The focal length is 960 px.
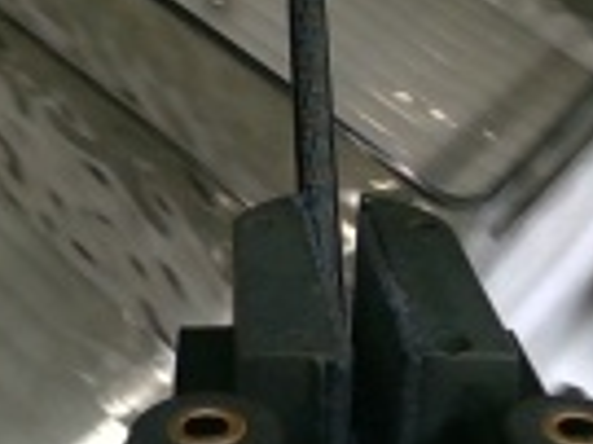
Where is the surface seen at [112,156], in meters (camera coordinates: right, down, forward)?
(-0.041, -0.015, 0.209)

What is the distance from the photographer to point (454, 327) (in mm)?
81

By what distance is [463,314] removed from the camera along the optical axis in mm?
83

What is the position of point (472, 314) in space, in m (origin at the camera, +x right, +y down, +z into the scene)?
(0.015, 0.008, 0.083)

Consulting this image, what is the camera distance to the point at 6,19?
20.9cm

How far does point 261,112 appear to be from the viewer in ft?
0.700

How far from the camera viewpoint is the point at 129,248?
0.229m

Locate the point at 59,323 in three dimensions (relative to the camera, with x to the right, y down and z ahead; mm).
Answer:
(-62, 26, 246)

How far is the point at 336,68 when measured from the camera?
31.8 centimetres

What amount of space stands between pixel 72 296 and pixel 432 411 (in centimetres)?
18.7

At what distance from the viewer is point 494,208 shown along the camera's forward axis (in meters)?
0.200

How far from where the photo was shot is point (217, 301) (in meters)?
0.215

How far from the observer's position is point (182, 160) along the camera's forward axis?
0.629ft
